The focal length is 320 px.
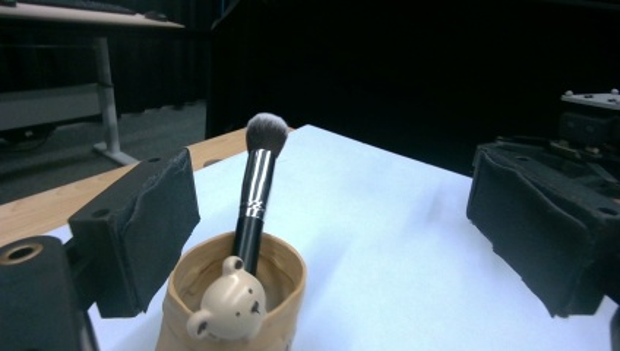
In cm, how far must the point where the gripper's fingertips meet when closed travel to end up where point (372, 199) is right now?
33.7

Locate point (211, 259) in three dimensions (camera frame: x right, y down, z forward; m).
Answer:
(-0.061, 0.051, 0.194)

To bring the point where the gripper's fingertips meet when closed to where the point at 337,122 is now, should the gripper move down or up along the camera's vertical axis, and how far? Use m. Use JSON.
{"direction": "up", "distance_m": 0.194}

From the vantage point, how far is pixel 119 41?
1969 millimetres

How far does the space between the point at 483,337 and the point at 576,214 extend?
0.249m

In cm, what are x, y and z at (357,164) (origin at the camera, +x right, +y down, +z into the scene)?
(8.1, -1.9, 54.4)

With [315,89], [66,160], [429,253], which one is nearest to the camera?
[429,253]

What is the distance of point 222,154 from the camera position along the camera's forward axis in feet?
1.713

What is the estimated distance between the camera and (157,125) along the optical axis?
2210mm

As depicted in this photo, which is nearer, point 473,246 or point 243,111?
point 473,246

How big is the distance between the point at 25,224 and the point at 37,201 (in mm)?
47

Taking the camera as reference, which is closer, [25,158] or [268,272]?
[268,272]

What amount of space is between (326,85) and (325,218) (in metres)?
0.845

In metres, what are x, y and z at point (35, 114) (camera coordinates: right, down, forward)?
(-1.243, -0.276, 1.426)

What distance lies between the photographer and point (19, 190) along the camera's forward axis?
1326mm

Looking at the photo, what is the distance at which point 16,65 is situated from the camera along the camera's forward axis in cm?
143.0

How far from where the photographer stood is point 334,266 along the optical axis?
0.306 meters

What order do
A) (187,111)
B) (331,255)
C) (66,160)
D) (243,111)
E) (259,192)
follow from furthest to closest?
(187,111)
(66,160)
(243,111)
(331,255)
(259,192)

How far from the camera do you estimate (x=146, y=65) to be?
7.154 ft

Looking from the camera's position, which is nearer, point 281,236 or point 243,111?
point 281,236

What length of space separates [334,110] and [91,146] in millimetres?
1458

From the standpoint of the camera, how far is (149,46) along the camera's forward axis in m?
2.140

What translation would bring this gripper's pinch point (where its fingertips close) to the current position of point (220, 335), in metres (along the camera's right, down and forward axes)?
(-0.047, 0.064, 0.019)

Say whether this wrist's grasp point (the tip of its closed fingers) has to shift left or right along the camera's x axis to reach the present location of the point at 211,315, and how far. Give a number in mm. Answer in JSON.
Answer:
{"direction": "left", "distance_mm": 50}

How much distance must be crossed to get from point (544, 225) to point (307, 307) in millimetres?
217

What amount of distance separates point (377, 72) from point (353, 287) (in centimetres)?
85.8

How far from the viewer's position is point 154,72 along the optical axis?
7.389 feet
